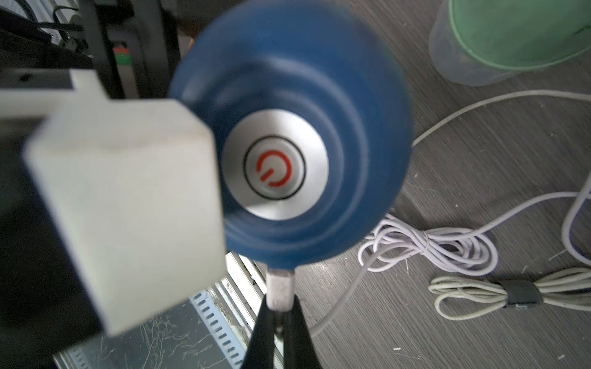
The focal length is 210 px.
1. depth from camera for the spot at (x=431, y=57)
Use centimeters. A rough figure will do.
About 18cm.
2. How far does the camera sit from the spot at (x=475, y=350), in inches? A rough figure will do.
Approximately 8in.
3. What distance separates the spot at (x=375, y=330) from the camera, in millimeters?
It's about 240mm away.
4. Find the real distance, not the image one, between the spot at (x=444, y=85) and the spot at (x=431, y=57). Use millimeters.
Roughly 26mm in a straight line.
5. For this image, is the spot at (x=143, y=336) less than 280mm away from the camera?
no
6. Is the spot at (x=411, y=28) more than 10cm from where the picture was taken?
yes
